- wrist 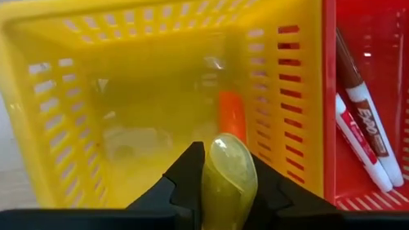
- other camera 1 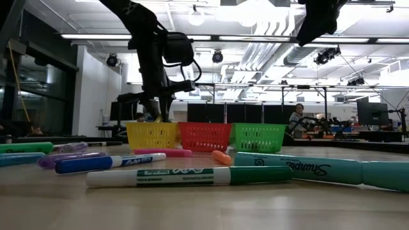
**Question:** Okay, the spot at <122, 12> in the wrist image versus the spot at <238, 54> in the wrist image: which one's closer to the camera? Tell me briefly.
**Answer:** Closer: the spot at <122, 12> in the wrist image

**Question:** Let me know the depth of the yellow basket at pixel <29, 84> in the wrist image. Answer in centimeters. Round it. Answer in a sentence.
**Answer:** I'd say 9 cm.

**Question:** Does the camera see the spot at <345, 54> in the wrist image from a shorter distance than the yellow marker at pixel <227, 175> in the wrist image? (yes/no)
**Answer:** no

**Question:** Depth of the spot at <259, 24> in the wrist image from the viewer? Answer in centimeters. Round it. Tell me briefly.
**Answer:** About 12 cm.

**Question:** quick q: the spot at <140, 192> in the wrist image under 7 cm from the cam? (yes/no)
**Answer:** no

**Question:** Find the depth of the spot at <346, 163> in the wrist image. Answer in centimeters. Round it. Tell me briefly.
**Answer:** Depth: 18 cm.

